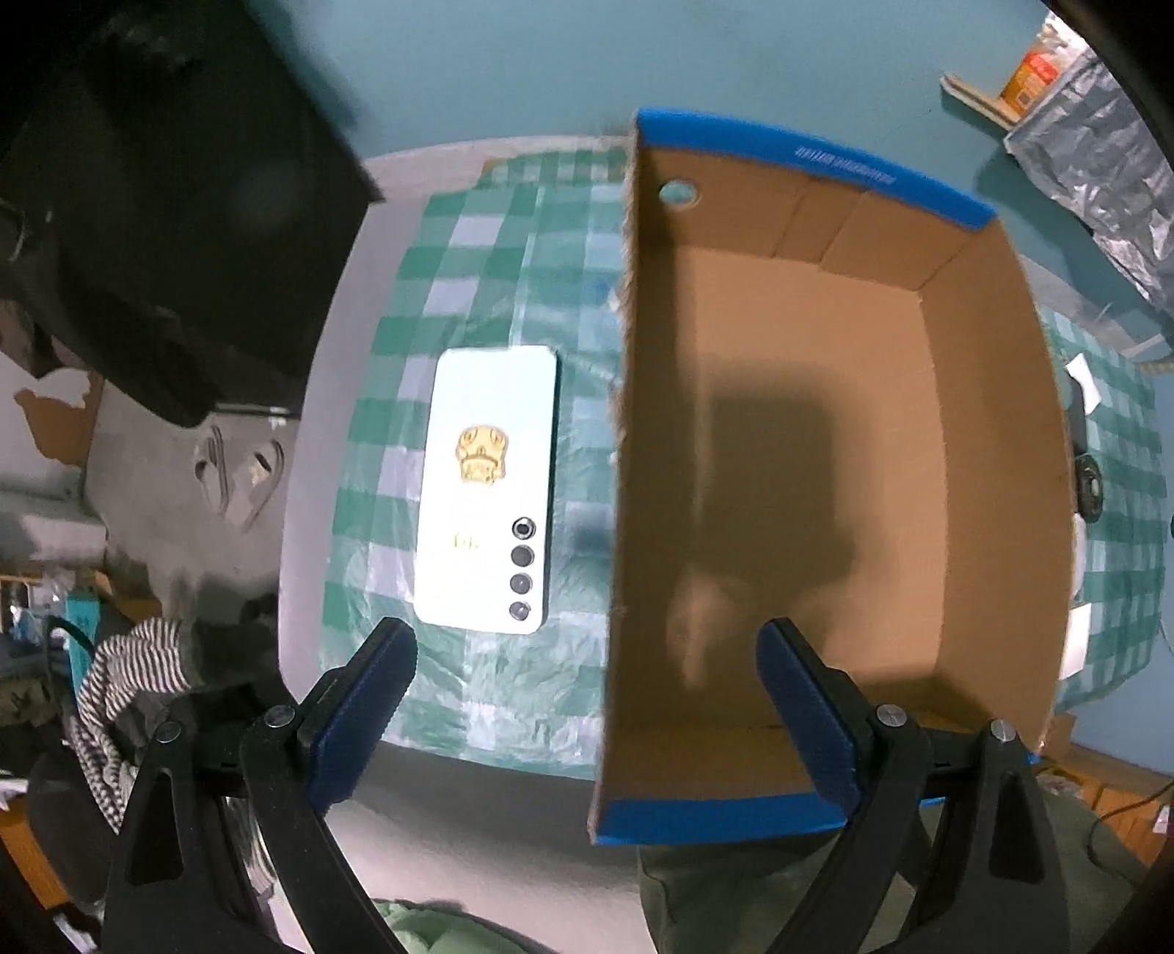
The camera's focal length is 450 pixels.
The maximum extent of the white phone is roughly 16.5 centimetres.
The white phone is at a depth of 24.9 centimetres.
